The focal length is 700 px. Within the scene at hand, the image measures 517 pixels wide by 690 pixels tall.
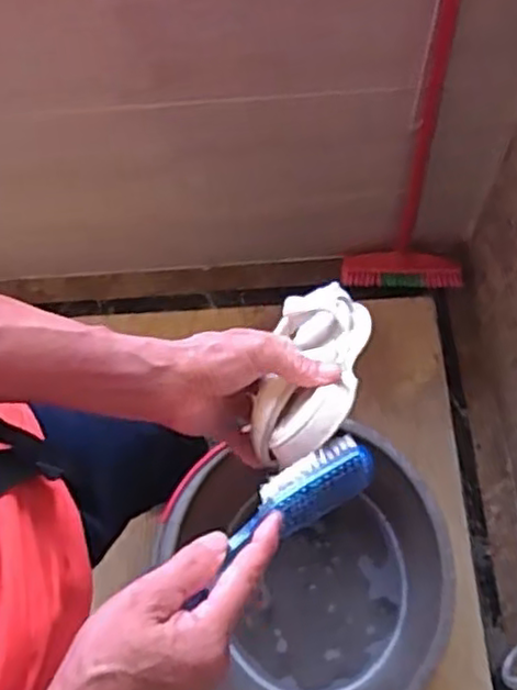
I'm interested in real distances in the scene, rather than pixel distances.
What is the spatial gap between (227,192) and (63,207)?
0.308 metres

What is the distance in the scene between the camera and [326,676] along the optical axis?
810 millimetres

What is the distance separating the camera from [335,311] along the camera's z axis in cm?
60.6

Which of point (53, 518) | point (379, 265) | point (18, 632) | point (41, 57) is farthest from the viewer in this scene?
point (379, 265)

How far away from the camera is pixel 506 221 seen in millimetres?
1097

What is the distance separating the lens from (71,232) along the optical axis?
4.521ft

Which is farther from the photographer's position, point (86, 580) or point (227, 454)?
point (227, 454)

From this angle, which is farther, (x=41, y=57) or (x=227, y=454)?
(x=41, y=57)

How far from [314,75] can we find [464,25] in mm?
222

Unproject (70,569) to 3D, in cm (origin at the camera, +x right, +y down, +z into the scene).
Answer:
(-13.1, 15.0, 55.3)

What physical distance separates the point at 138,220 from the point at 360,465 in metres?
0.948

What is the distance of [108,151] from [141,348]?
2.400 feet

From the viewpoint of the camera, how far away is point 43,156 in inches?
44.86

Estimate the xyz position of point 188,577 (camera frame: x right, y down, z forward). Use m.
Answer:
(-0.040, 0.129, 0.455)

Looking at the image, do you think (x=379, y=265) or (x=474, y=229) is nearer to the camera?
(x=474, y=229)

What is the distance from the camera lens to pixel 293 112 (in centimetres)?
101.4

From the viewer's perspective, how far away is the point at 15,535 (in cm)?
47.2

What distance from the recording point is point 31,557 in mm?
480

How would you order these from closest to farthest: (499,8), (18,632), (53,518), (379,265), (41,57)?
(18,632) → (53,518) → (499,8) → (41,57) → (379,265)

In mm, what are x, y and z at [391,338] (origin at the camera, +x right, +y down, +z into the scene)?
(264, -20, 1400)

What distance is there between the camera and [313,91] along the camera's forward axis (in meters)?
0.955

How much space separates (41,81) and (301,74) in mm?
360

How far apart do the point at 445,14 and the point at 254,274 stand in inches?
30.54
